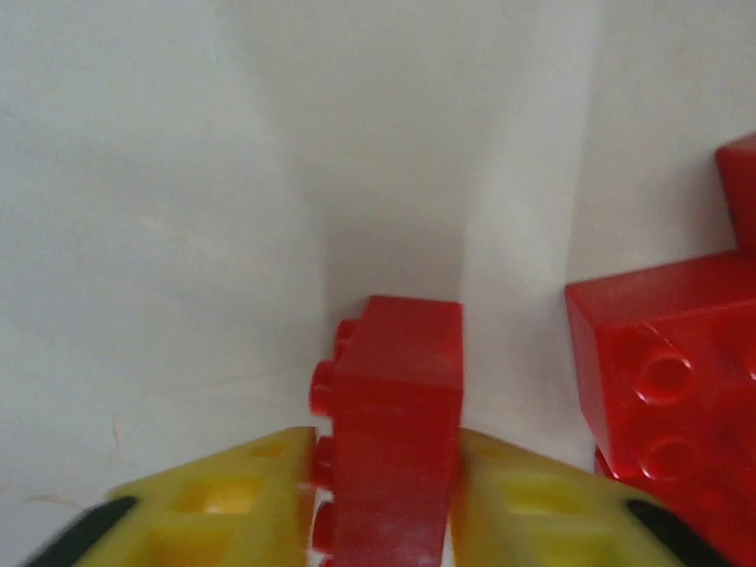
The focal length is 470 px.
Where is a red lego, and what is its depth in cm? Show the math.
Pixel: (390, 386)
Opposite edges: (333, 431), (458, 431)
Size in pixels = 458 - 333 = 125 px
Physical size ≈ 1.9 cm
Distance from the camera = focal length · physical size / size in pixels = 470 · 1.9 / 125 = 7.1 cm
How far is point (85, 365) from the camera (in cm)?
11.0
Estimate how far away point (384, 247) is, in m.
0.091
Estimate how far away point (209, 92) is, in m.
0.084
